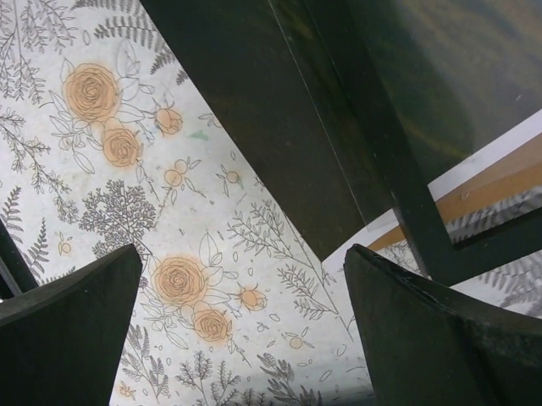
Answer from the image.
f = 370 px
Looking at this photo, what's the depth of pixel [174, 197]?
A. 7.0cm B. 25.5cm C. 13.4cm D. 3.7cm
B.
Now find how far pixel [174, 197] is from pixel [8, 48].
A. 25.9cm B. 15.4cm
B.
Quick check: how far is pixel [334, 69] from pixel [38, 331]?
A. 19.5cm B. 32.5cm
A.
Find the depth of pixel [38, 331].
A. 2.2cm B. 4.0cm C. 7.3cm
C.
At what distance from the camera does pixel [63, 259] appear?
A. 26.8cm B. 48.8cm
A.
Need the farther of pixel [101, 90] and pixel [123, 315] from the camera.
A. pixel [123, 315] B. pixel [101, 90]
B.
